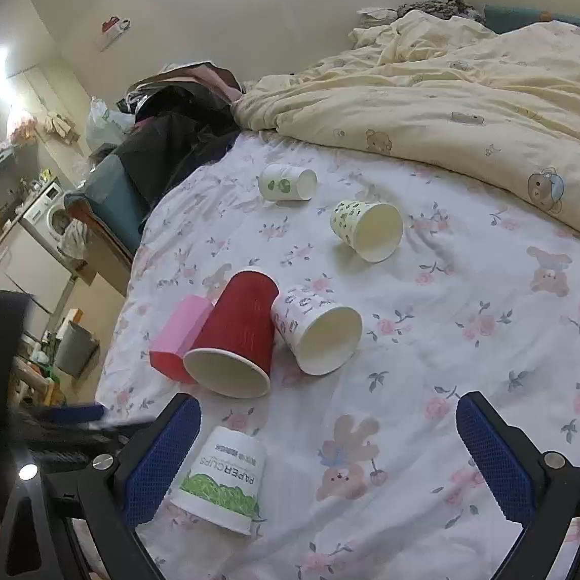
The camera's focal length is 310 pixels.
If x were measured rightward from the left edge, which of the pink cup at pixel <167, 352> and the image centre would have the higher x, the centre or the object?
(A) the object (B) the centre
(B) the centre
If a cursor that belongs on the pink cup at pixel <167, 352> sat on the patterned white cup at pixel <279, 181> instead, which way would it be off, left or right?
(A) left (B) right
(B) right
Switching sharp focus from the patterned white cup at pixel <279, 181> to the pink cup at pixel <167, 352>, should the focus distance move nearer or farther?
(A) nearer (B) farther
(A) nearer
If the photo is cropped starting at the upper edge, would the red cup at pixel <229, 359> be removed before the patterned white cup at pixel <279, 181>?
(A) no (B) yes
(A) no
